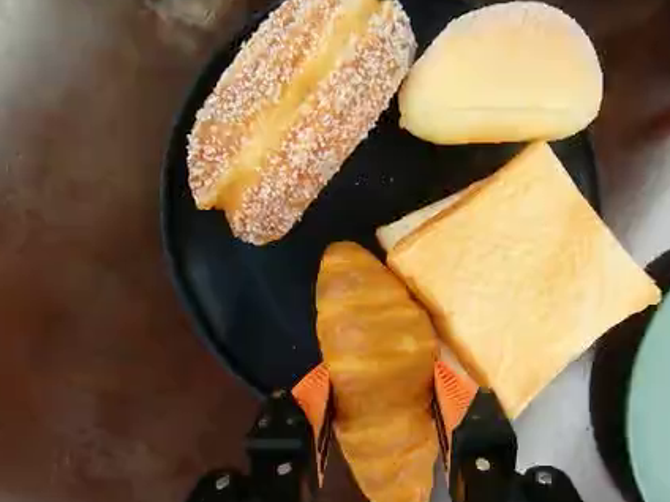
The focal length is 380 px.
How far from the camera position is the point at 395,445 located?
0.156 metres

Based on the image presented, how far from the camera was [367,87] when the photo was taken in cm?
17.4

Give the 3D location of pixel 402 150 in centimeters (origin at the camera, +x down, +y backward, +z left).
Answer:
(-5.8, -22.8, -4.0)

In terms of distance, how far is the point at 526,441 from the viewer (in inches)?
9.01

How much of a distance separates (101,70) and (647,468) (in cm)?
42.1

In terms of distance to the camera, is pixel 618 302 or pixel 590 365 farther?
pixel 590 365

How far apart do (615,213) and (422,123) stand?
15.9 centimetres

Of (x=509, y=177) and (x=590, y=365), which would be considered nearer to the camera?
(x=509, y=177)

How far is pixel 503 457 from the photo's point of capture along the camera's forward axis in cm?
11.3

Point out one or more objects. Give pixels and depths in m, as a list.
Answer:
- croissant (378, 335): 0.164 m
- sugared roll (297, 103): 0.167 m
- pale bun (504, 73): 0.181 m
- black plate (203, 262): 0.210 m

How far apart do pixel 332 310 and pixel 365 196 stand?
8.1 cm

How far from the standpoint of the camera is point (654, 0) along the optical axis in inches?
9.93

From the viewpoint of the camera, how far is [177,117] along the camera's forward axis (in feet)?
0.687

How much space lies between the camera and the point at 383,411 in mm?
156

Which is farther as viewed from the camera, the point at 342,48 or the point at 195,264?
the point at 195,264

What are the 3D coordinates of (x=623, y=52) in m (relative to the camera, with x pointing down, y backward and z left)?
(-0.134, -0.249, -0.194)

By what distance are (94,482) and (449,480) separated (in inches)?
7.76

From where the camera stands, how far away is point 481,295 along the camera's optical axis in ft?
0.614
